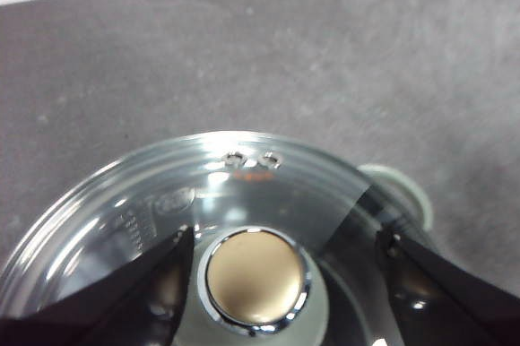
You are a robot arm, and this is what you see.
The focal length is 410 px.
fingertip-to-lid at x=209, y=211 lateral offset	53 mm left
